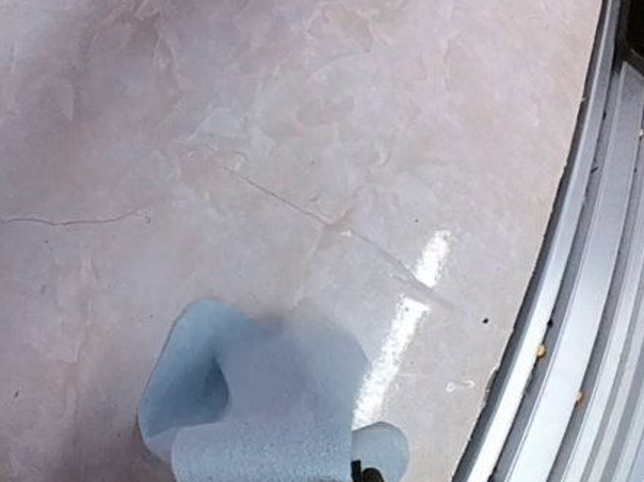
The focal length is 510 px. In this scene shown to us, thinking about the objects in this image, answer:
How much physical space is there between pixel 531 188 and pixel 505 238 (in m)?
0.031

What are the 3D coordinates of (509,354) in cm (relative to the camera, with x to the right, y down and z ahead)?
(7.9, 4.8, 20.3)

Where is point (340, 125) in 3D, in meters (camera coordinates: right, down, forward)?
(0.008, -0.048, 0.210)

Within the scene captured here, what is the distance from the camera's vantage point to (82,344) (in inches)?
6.55

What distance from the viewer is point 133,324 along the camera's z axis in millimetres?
172

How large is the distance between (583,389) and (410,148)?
13.6cm

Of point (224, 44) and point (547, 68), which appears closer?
point (224, 44)

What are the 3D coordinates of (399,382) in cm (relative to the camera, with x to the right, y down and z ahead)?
(2.9, 5.4, 19.0)

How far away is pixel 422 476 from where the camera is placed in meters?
0.182

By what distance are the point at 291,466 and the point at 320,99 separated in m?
0.161

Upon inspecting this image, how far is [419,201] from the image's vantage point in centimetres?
21.0

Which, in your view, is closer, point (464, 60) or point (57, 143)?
point (57, 143)

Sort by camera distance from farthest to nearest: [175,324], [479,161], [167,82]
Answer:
[479,161]
[167,82]
[175,324]

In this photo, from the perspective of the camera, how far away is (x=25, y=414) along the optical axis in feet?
0.508

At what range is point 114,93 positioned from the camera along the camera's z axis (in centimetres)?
19.1

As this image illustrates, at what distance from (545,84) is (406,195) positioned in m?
0.111

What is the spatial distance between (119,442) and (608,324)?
217 mm

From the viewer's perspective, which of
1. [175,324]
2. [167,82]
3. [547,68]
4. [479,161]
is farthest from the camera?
[547,68]

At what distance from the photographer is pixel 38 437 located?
154 mm

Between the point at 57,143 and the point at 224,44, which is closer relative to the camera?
the point at 57,143

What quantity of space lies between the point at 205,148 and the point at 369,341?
0.319 feet

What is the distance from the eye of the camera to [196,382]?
17.2 centimetres

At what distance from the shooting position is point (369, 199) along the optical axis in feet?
0.673
